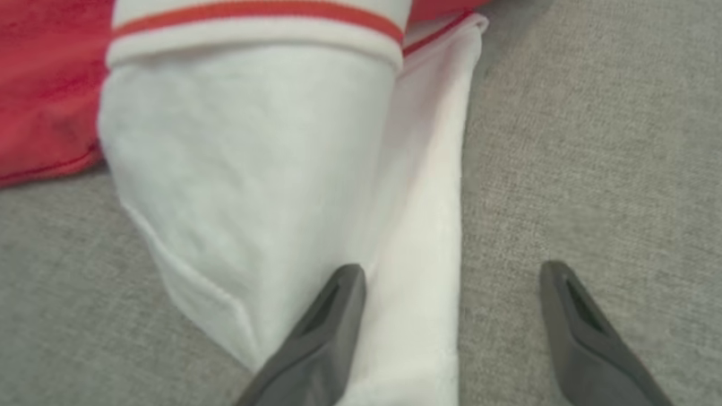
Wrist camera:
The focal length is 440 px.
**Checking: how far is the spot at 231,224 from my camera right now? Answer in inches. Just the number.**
3.8

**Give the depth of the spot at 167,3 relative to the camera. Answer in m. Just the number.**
0.095

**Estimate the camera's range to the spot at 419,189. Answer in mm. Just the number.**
116

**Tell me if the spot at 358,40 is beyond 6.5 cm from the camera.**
yes

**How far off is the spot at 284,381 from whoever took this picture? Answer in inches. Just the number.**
2.9

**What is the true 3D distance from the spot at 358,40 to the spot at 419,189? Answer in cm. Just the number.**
4.0

